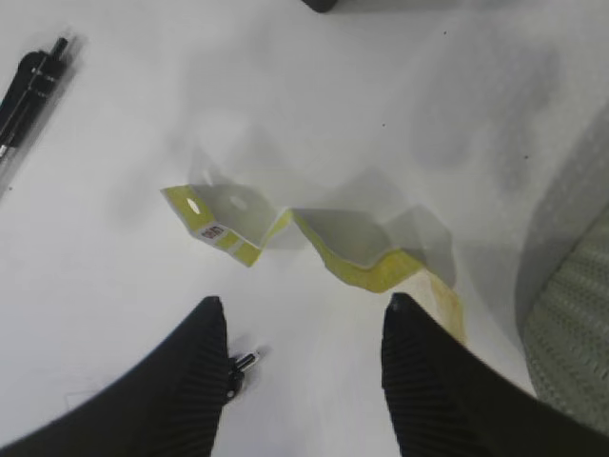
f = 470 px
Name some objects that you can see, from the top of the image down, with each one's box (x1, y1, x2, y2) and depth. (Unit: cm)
black pen: [0, 37, 69, 162]; 19.4 cm
yellow folded paper strip: [162, 186, 465, 343]; 19.7 cm
gray mesh fabric object: [523, 210, 609, 435]; 17.0 cm

